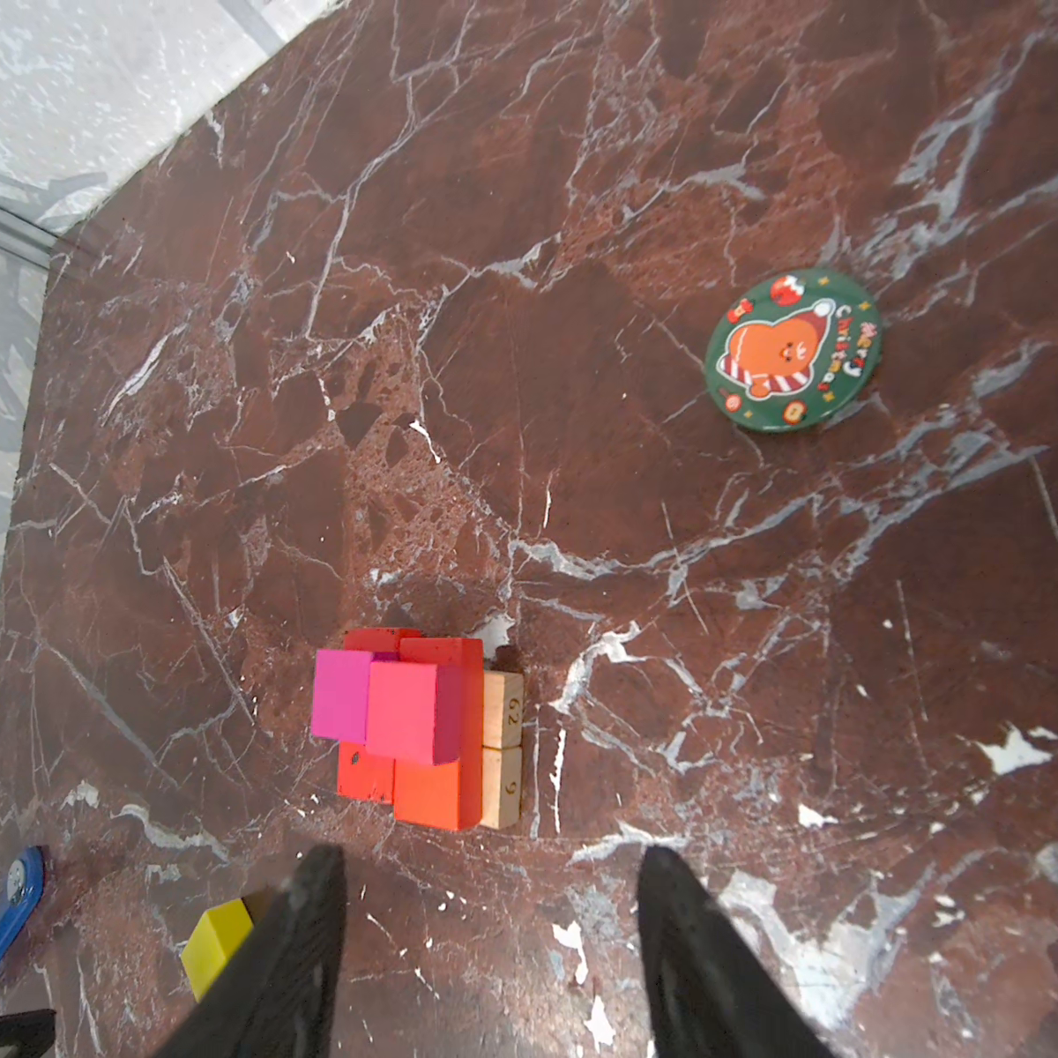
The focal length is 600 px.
Could you check which is nearer to the camera, the yellow cube at (x=226, y=923) or the green round badge?
Options: the yellow cube | the green round badge

the green round badge

How wide must the gripper open to fit around the pinker magenta cube at (x=413, y=729)?
Options: 5.7 cm | 3.4 cm

3.4 cm

Estimate how far the green round badge at (x=796, y=343) lies from the pinker magenta cube at (x=413, y=729) in the physical scene.
Options: 16.6 cm | 38.3 cm | 25.2 cm | 58.1 cm

16.6 cm

Camera distance of the pinker magenta cube at (x=413, y=729)?
Options: 9.8 cm | 19.7 cm

19.7 cm

